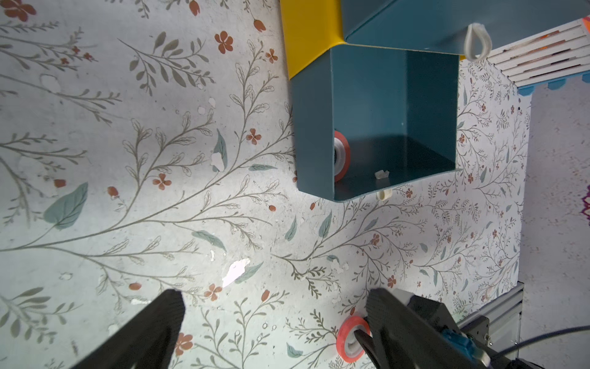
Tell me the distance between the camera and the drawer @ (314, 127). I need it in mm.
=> Maybe 178 mm.
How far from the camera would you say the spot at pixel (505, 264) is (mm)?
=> Looks like 466 mm.
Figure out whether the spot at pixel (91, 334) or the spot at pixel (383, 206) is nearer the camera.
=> Should be the spot at pixel (91, 334).
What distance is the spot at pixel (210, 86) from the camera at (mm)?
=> Depth: 175 mm.
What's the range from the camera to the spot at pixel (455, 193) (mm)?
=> Approximately 351 mm.
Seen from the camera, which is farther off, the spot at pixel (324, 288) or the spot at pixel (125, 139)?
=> The spot at pixel (324, 288) is the farther one.
